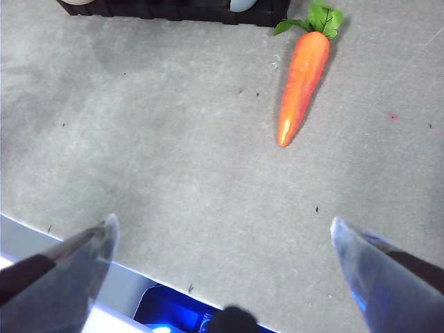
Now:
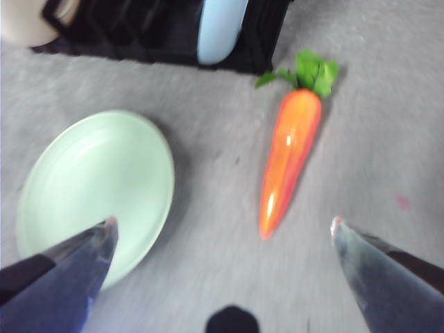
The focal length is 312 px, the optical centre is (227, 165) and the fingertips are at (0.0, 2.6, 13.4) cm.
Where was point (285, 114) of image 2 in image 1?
[300, 50]
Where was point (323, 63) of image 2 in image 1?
[331, 11]
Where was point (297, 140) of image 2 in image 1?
[309, 69]
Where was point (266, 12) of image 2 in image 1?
out of view
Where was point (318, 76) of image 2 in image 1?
[326, 22]
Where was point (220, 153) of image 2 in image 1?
[243, 89]
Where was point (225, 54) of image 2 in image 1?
[250, 3]
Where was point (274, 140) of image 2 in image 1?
[290, 71]
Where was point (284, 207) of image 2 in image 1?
[298, 123]
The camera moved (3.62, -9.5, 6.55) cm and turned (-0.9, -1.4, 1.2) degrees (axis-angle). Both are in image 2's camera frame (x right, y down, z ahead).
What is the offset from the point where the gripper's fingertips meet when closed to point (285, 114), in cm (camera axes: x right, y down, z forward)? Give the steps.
In image 1: (300, 50)
Lens distortion: small
With the camera's turn undone = (300, 50) rotated by (0.9, 1.4, -1.2) degrees = (306, 42)
Disparity in y = 42 - 114 = -72 px
Pixels from centre = 42 - 165 = -123 px
Depth = (focal length · move down - pixels from centre · move ahead) / disparity = (312 · (-9.5) - (-123) · 6.55) / (-72) = (-2964 - (-805.65)) / (-72) = -2158.35 / (-72) = 30.0 cm
Right of the camera = (x - centre x) · depth / focal length = (285 - 227) · 30.0 / 312 = 5.6 cm
Down from the camera = (y - centre y) · depth / focal length = (114 - 165) · 30.0 / 312 = -4.9 cm
Offset = (right, down, depth) - fingertips = (5.6, -4.9, 30.0) - (0.0, 2.6, 13.4) = (5.6, -7.5, 16.6) cm
If I closed now, would that point be between the fingertips? no
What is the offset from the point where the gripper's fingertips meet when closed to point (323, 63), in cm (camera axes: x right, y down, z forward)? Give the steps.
In image 1: (331, 11)
Lens distortion: small
With the camera's turn undone = (331, 11) rotated by (0.9, 1.4, -1.2) degrees = (337, 1)
Disparity in y = 1 - 63 = -62 px
Pixels from centre = 1 - 165 = -164 px
Depth = (focal length · move down - pixels from centre · move ahead) / disparity = (312 · (-9.5) - (-164) · 6.55) / (-62) = (-2964 - (-1074.2)) / (-62) = -1889.8 / (-62) = 30.5 cm
Right of the camera = (x - centre x) · depth / focal length = (323 - 227) · 30.5 / 312 = 9.4 cm
Down from the camera = (y - centre y) · depth / focal length = (63 - 165) · 30.5 / 312 = -10.0 cm
Offset = (right, down, depth) - fingertips = (9.4, -10.0, 30.5) - (0.0, 2.6, 13.4) = (9.4, -12.6, 17.1) cm
If I closed now, would that point be between the fingertips? no
